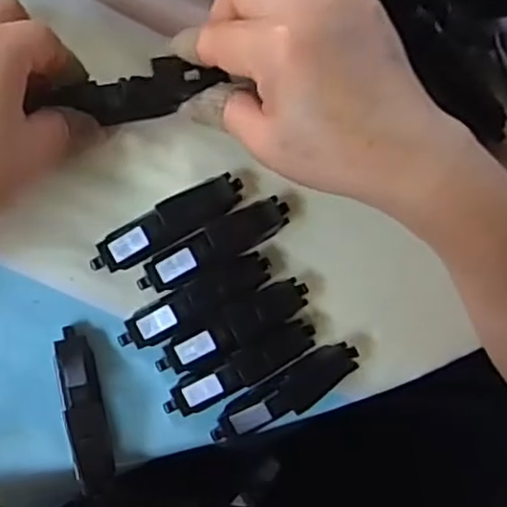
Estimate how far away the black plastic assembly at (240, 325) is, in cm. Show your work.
Opposite edges: (158, 368), (306, 287)
Physical size ≈ 8.2 cm
Apparent size = sqrt((306 - 158)^2 + (368 - 287)^2) = 169 px
Focal length ≈ 680 px
Depth = focal length * physical size / apparent size = 680 * 8.2 / 169 = 33.0 cm
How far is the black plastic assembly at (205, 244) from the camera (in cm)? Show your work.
Opposite edges: (139, 282), (288, 206)
Physical size ≈ 8.1 cm
Apparent size = sqrt((288 - 139)^2 + (282 - 206)^2) = 167 px
Depth = focal length * physical size / apparent size = 680 * 8.1 / 167 = 33.0 cm
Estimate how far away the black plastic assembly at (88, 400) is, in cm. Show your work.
Opposite edges: (66, 326), (102, 495)
Physical size ≈ 8.3 cm
Apparent size = sqrt((102 - 66)^2 + (495 - 326)^2) = 173 px
Depth = focal length * physical size / apparent size = 680 * 8.3 / 173 = 32.6 cm
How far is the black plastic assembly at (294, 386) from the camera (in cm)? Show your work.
Opposite edges: (213, 438), (357, 352)
Physical size ≈ 8.2 cm
Apparent size = sqrt((357 - 213)^2 + (438 - 352)^2) = 168 px
Depth = focal length * physical size / apparent size = 680 * 8.2 / 168 = 33.2 cm
